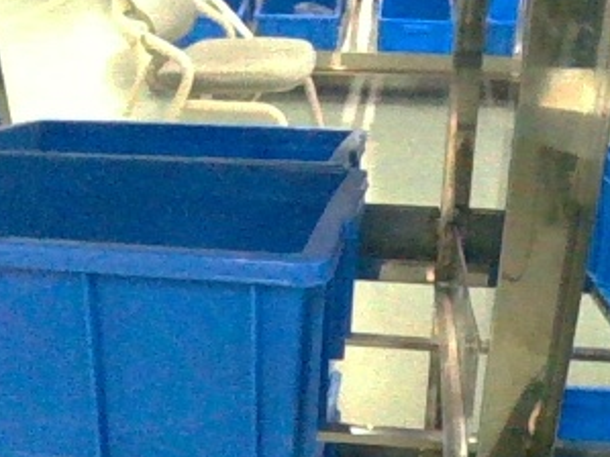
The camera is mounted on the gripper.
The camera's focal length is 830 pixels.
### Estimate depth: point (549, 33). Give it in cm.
31.8

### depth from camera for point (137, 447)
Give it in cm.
51.7

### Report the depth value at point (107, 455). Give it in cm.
52.1

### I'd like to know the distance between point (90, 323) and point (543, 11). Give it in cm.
31.1

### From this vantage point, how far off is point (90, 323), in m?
0.491

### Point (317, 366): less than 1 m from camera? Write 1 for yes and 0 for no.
1

